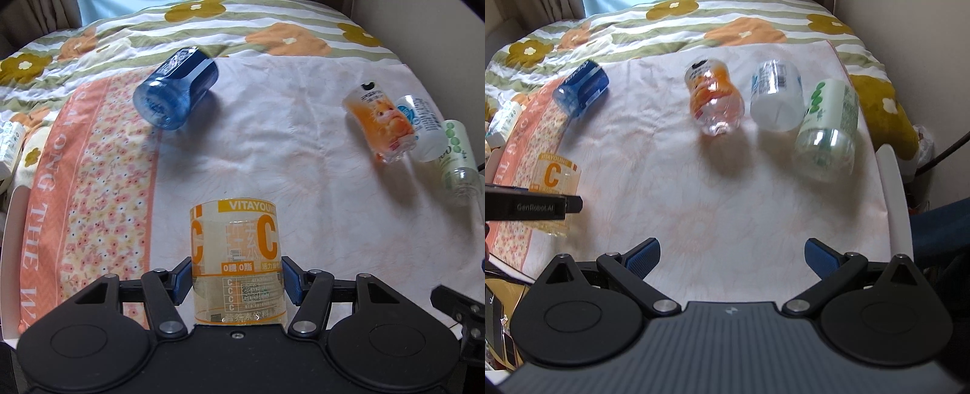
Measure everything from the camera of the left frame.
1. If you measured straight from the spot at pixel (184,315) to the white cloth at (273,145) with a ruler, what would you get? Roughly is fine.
Approx. 182 mm.
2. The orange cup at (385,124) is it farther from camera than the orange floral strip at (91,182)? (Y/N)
N.
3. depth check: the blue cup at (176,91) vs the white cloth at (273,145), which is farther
The white cloth.
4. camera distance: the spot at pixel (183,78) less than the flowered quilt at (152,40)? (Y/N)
Y.
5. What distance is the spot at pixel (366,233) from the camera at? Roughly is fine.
Approx. 193 mm.
